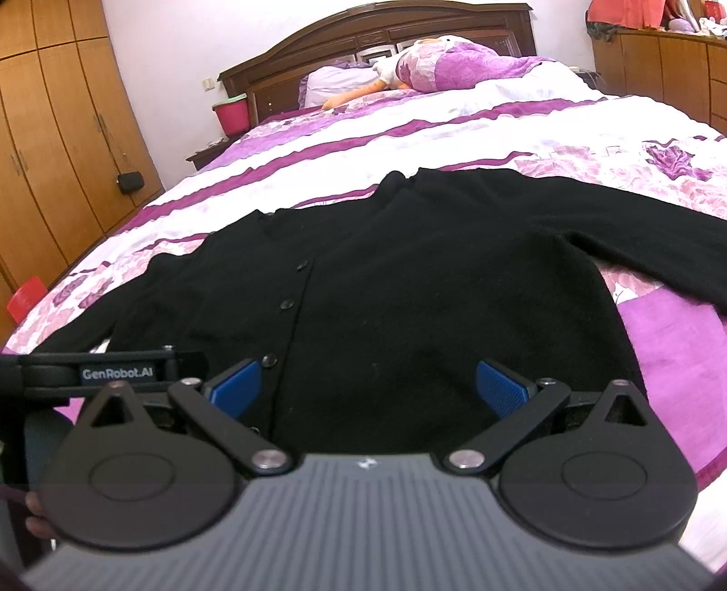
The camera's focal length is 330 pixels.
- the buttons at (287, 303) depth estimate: 0.260 m.
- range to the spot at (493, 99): 0.691 m.
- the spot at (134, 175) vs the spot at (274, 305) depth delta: 1.812 m.
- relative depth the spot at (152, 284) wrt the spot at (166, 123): -1.776 m.
